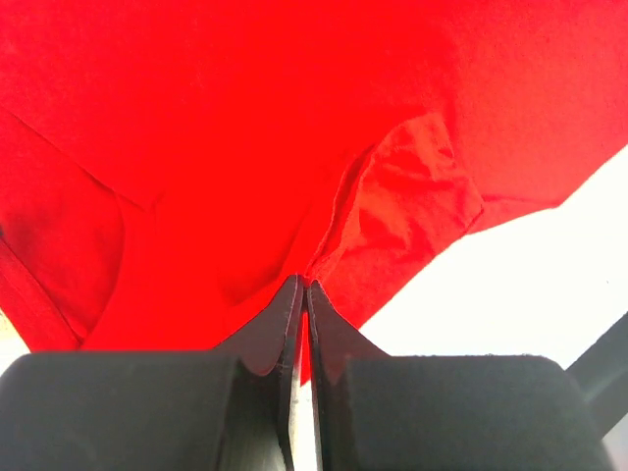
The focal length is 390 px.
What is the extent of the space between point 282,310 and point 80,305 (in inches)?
5.75

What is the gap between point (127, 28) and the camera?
17.6 cm

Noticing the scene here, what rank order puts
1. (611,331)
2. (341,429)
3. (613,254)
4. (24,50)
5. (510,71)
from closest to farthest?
(341,429), (24,50), (510,71), (613,254), (611,331)

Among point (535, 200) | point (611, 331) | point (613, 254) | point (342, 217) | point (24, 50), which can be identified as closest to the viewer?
point (24, 50)

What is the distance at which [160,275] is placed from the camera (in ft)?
0.685

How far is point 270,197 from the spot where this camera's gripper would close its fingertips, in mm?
83

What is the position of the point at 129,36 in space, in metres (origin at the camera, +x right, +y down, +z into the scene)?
(-0.082, -0.094, 0.177)

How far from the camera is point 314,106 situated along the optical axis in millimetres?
216

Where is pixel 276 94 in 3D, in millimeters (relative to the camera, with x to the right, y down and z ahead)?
(-16, -78, 207)

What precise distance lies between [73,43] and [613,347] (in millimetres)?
493

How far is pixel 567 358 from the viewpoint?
0.353 meters

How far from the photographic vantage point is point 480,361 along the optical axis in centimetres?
3.2

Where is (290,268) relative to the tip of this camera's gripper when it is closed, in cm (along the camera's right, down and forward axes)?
(-0.8, -0.1, 8.0)

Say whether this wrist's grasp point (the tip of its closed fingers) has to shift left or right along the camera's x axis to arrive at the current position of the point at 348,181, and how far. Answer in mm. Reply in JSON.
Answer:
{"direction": "right", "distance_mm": 27}

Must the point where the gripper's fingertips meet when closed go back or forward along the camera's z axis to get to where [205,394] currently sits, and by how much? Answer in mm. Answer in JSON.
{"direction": "back", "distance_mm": 119}

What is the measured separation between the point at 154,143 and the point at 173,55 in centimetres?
4.3

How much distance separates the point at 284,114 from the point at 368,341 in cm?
15.9

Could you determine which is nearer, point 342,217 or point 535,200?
point 342,217

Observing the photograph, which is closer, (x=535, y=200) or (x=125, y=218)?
(x=125, y=218)

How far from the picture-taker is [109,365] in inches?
1.27

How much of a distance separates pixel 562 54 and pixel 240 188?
0.804 feet

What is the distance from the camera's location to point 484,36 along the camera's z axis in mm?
242

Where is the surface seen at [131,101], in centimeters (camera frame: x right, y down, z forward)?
(-8.4, -6.6, 18.3)

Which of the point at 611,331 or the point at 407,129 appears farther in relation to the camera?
the point at 611,331

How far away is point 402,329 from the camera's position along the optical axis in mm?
279

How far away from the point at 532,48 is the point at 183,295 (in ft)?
0.907

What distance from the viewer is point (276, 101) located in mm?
208
